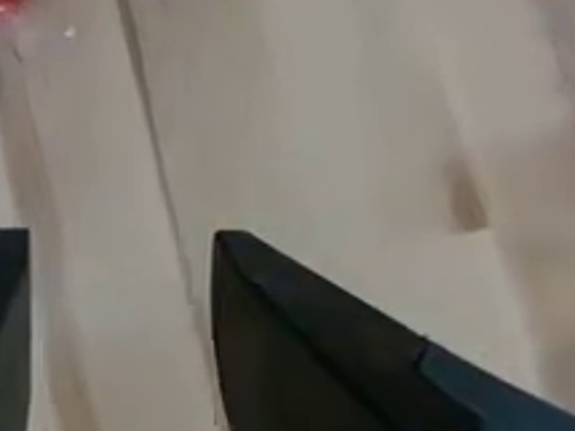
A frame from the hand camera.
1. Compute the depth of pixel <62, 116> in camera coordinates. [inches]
The camera is 9.9 in from pixel <62, 116>.
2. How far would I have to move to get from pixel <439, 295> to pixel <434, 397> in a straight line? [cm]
approx 19.1 cm
